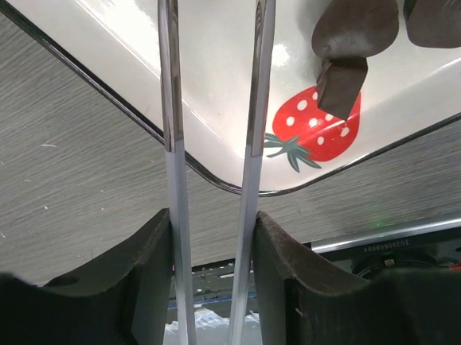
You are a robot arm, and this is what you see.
Is the chocolate at (454, 5) within the 20 cm mark from the gripper's fingertips when measured in a straight line? (yes/no) Yes.
Answer left or right: which side of the hand is the white strawberry tray at (427, 85) on in the photo? Right.
I need the image direction: is the white strawberry tray at (427, 85) up or down from the chocolate at (454, 5) in this shot? Down.
Moving the gripper 10 cm ahead, are its fingertips left short of the white strawberry tray at (427, 85)? (yes/no) No.
